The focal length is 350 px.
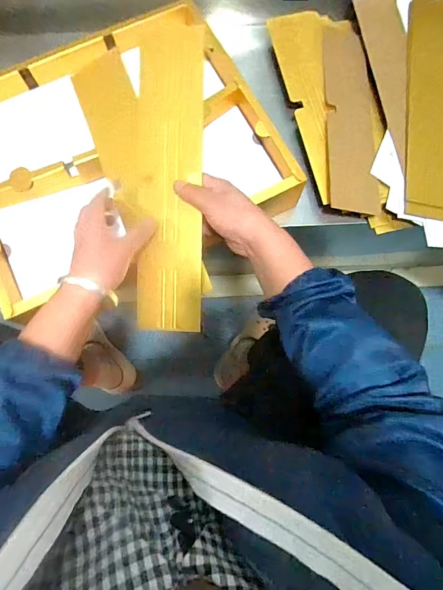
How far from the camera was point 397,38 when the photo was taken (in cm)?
65.8

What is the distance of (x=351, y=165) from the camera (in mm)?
581

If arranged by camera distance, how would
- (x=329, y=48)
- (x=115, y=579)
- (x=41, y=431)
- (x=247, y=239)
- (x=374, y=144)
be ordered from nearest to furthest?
1. (x=115, y=579)
2. (x=41, y=431)
3. (x=247, y=239)
4. (x=374, y=144)
5. (x=329, y=48)

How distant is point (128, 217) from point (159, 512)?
1.192 ft

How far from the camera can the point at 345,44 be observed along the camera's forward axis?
25.65 inches

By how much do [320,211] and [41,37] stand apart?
0.766 m

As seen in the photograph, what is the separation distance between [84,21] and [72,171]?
0.533 meters

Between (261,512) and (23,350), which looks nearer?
(261,512)

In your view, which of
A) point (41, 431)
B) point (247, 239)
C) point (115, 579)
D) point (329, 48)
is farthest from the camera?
point (329, 48)

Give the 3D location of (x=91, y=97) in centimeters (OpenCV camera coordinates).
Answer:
(-17.9, -27.3, 48.7)

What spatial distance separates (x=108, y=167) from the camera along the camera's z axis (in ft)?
1.607

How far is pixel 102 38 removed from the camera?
58.2cm

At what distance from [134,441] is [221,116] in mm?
525

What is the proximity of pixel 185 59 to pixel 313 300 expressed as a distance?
33.6 cm

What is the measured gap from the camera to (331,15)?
65.7 centimetres

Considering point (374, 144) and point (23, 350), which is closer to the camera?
point (23, 350)

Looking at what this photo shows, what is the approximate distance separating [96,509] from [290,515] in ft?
0.316

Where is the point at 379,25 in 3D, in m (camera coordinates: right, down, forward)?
(0.298, -0.510, 0.668)

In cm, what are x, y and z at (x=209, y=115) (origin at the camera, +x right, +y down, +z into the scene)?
(-2.0, -29.2, 57.6)

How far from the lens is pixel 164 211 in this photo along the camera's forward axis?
1.457 ft

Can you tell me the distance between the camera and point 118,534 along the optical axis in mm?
163

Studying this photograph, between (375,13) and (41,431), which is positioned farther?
(375,13)

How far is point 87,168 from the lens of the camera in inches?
21.35
